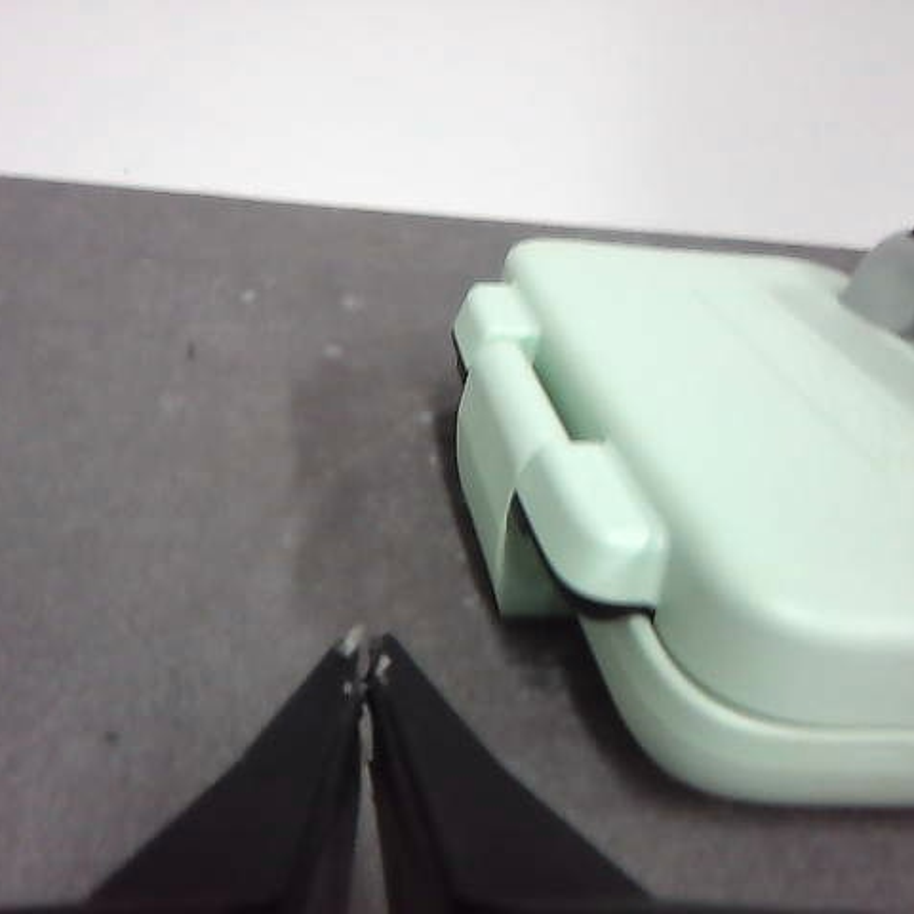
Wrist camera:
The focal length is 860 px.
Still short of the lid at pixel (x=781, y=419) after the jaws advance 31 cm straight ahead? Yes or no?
no
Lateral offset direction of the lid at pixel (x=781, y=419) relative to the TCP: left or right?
right
